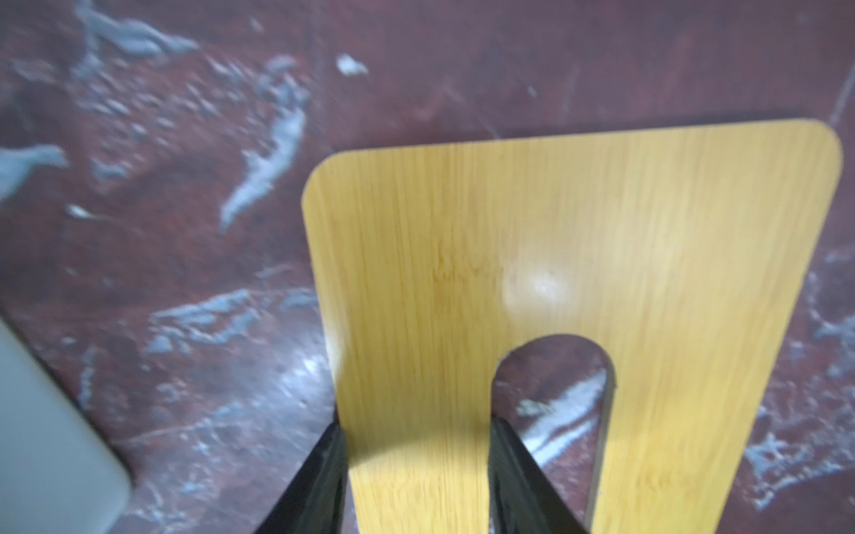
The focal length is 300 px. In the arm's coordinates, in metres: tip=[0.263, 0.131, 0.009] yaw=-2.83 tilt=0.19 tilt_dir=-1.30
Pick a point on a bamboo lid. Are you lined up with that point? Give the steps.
Bamboo lid: pixel (555, 232)
Where the gripper would land: (421, 434)
Gap right in the picture ~ 0.033 m
Gap up in the picture ~ 0.061 m
Picture right, in the arm's axes = (cos(yaw), sin(yaw)) = (cos(-2.83), sin(-2.83)) = (-0.952, -0.307)
Picture up, in the arm's axes = (-sin(yaw), cos(yaw)) = (0.307, -0.952)
Move = gap right * picture right + gap up * picture up = 0.033 * (-0.952, -0.307) + 0.061 * (0.307, -0.952) = (-0.013, -0.068) m
Target = tip + move = (0.263, 0.131) + (-0.013, -0.068) = (0.250, 0.063) m
Distance to move = sqrt((-0.013)**2 + (-0.068)**2) = 0.069 m
Lined up (within 0.02 m)? 0.069 >= 0.02, so no
